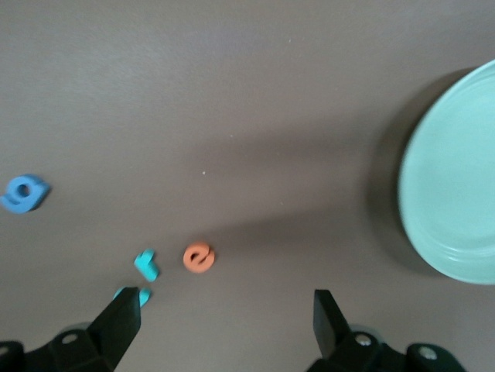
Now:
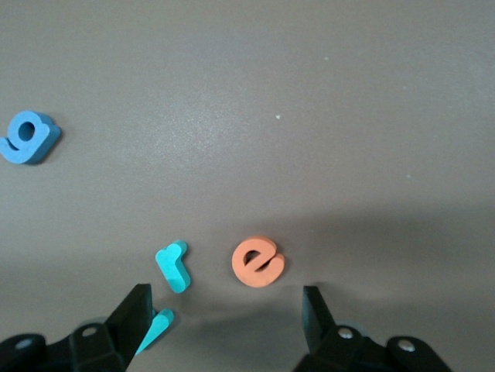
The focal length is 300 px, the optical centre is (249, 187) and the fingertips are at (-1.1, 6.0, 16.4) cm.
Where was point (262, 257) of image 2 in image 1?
[201, 256]
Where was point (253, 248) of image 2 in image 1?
[195, 252]
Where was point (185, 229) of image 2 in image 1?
[151, 240]
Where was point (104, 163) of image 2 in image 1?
[86, 205]
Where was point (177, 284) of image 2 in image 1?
[150, 277]
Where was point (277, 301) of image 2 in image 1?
[211, 278]
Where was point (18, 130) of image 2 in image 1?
[17, 190]
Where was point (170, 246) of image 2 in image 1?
[143, 254]
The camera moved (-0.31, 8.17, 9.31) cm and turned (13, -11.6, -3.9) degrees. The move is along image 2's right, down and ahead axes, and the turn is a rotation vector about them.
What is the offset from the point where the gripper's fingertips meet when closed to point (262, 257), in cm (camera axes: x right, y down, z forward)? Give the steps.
In image 1: (201, 256)
Lens distortion: small
Corrected for the turn = (201, 256) rotated by (-13, 11.6, 3.9) degrees = (254, 330)
Disparity in y = 330 - 257 = 73 px
Pixels from centre = 330 - 187 = 143 px
Depth = (focal length * move down - pixels from centre * move ahead) / disparity = (300 * 8.17 - 143 * 9.31) / 73 = (2451 - 1331.33) / 73 = 1119.67 / 73 = 15.3 cm
Right of the camera = (x - centre x) * depth / focal length = (262 - 249) * 15.3 / 300 = 0.7 cm
Down from the camera = (y - centre y) * depth / focal length = (257 - 187) * 15.3 / 300 = 3.6 cm
From the fingertips = (right, down, depth) - fingertips = (0.7, 3.6, 15.3) - (-1.1, 6.0, 16.4) = (1.8, -2.4, -1.1) cm
Between the fingers? no
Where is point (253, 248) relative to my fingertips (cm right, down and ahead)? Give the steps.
In image 1: (195, 252)
Lens distortion: small
Corrected for the turn = (195, 252) rotated by (-13, 11.6, 3.9) degrees = (248, 324)
Disparity in y = 324 - 248 = 76 px
Pixels from centre = 324 - 187 = 137 px
Depth = (focal length * move down - pixels from centre * move ahead) / disparity = (300 * 8.17 - 137 * 9.31) / 76 = (2451 - 1275.47) / 76 = 1175.53 / 76 = 15.5 cm
Right of the camera = (x - centre x) * depth / focal length = (253 - 249) * 15.5 / 300 = 0.2 cm
Down from the camera = (y - centre y) * depth / focal length = (248 - 187) * 15.5 / 300 = 3.2 cm
From the fingertips = (right, down, depth) - fingertips = (0.2, 3.2, 15.5) - (-1.1, 6.0, 16.4) = (1.3, -2.8, -0.9) cm
Between the fingers? no
